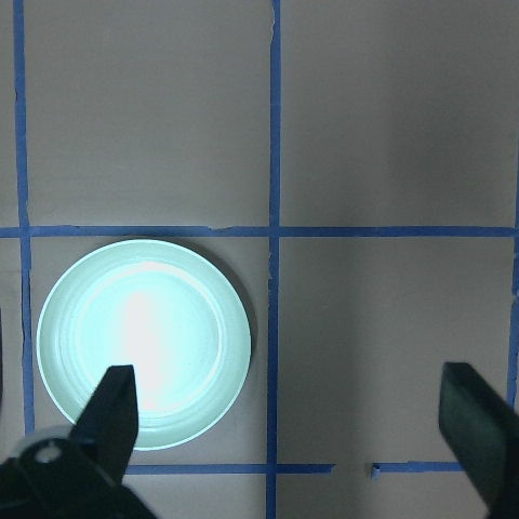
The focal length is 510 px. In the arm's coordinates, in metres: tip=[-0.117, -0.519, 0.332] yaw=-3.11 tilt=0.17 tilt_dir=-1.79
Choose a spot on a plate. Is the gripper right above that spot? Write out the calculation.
Plate: pixel (145, 303)
Spot straight below the gripper: (257, 281)
Gap right in the picture ≈ -0.108 m
Gap up in the picture ≈ -0.018 m
Picture right, in the arm's axes = (cos(yaw), sin(yaw)) = (cos(-3.11), sin(-3.11)) = (-1.000, -0.032)
Picture up, in the arm's axes = (-sin(yaw), cos(yaw)) = (0.032, -1.000)
Move = gap right * picture right + gap up * picture up = -0.108 * (-1.000, -0.032) + (-0.018) * (0.032, -1.000) = (0.107, 0.021) m
New position = tip + move = (-0.117, -0.519) + (0.107, 0.021) = (-0.010, -0.498) m
Distance to move = sqrt(0.107^2 + 0.021^2) = 0.109 m
Lined up (within 0.02 m)? 0.109 >= 0.02, so no
